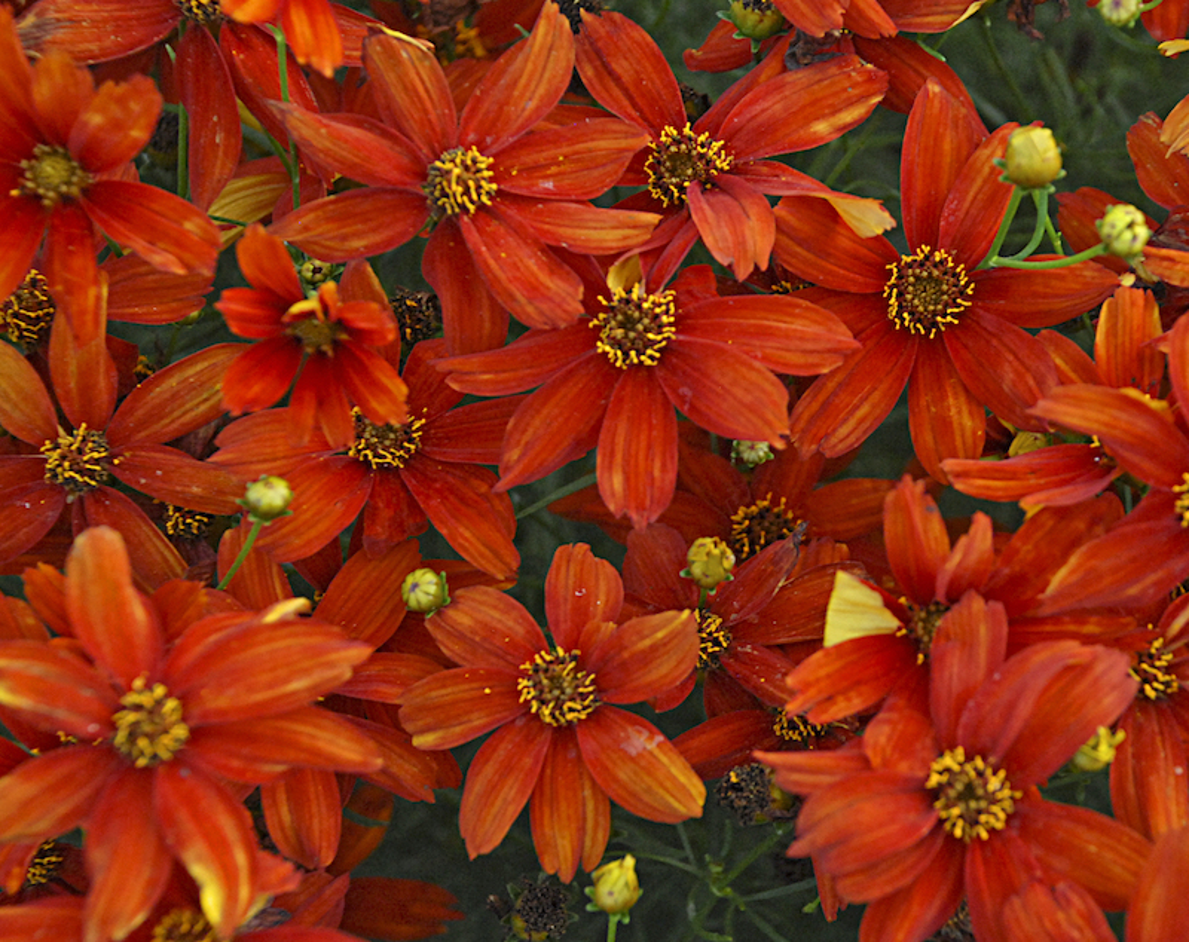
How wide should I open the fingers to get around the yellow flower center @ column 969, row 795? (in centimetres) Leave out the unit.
1.1

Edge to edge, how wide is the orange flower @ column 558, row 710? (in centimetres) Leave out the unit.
4.1

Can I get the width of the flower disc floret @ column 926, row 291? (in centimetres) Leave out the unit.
1.2

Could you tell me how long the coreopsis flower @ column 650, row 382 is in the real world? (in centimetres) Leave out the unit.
5.0

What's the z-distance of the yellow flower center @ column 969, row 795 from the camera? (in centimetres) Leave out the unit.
20.4

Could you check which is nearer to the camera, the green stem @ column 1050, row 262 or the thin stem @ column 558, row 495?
green stem

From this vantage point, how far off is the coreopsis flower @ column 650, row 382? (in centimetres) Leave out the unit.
22.4

